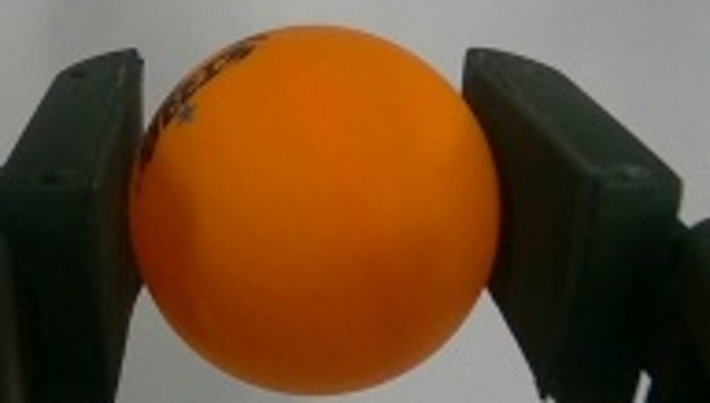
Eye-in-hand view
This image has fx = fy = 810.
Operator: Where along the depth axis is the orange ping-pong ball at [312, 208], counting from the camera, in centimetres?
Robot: 8.6
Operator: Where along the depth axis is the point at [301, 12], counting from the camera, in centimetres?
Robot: 26.8
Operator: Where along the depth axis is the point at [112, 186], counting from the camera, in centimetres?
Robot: 8.4
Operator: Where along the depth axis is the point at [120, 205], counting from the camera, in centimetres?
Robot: 8.9
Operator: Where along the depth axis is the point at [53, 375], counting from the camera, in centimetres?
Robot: 8.1
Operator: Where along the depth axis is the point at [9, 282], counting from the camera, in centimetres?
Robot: 6.7
